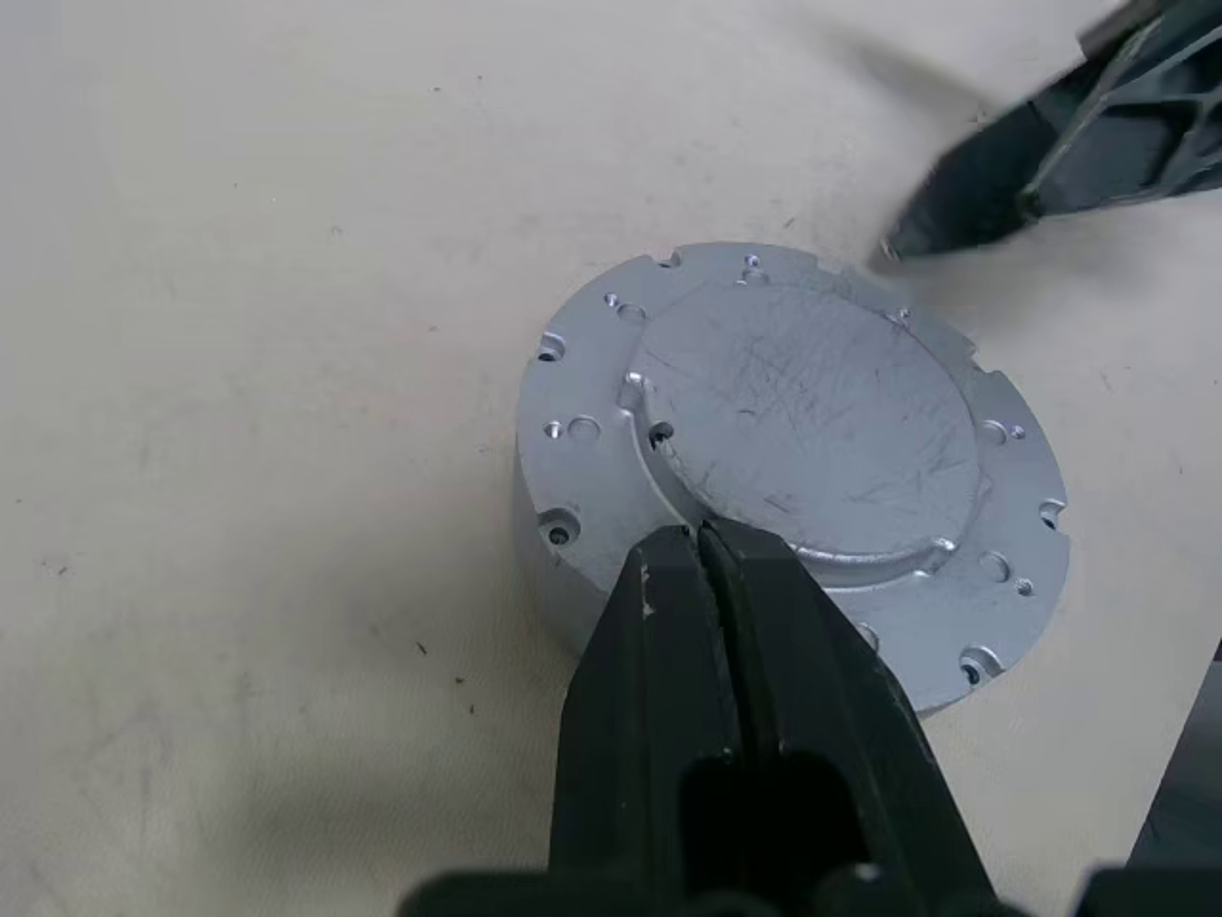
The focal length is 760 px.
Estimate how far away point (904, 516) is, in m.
0.110
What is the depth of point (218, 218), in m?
0.170
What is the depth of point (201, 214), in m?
0.169
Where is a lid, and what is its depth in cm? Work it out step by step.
Pixel: (804, 411)
Edges: (518, 419), (1061, 517)
Span in pixels = √((1061 − 518)² + (517 − 419)²) = 552 px
Real span ≈ 8.9 cm
Distance from the camera = focal length × real span / span in pixels = 760 × 8.9 / 552 = 12.3 cm
